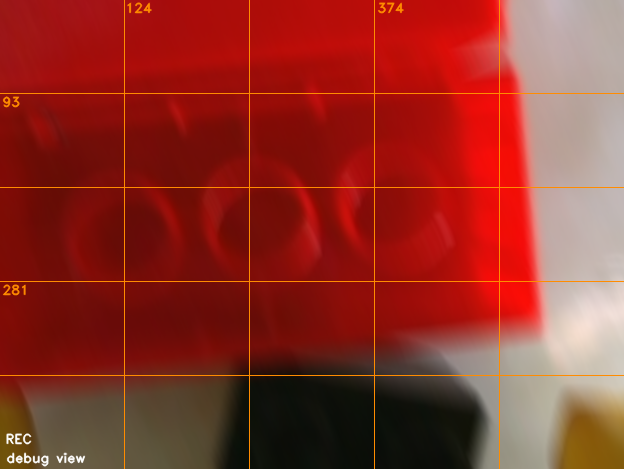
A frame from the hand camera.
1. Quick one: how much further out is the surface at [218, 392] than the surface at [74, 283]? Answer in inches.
0.9
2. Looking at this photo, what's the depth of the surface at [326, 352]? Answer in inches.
3.3
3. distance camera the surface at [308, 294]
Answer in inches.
3.4
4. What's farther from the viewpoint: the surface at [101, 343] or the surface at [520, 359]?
surface at [520, 359]
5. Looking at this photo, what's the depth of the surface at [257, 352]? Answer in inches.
3.3
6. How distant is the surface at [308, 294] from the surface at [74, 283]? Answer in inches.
1.1
